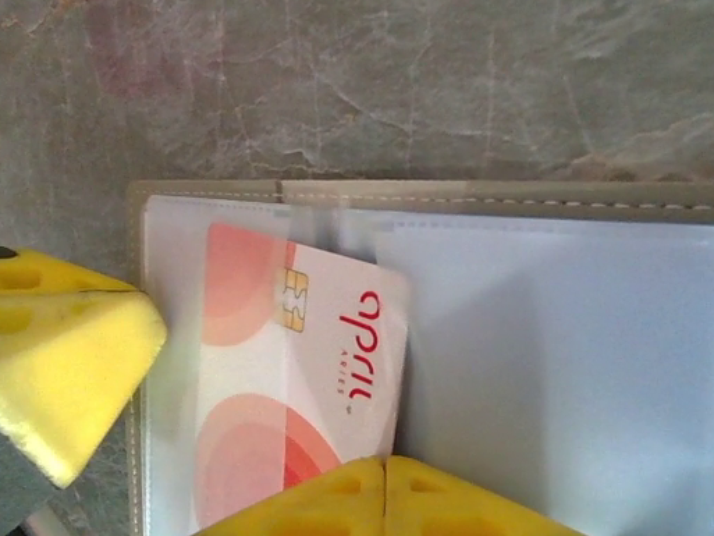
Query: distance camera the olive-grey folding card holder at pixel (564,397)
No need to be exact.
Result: 75 mm.
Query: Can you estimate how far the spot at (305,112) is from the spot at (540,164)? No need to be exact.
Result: 50 mm.
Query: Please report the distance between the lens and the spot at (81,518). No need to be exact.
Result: 202 mm.
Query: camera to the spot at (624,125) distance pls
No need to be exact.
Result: 70 mm.
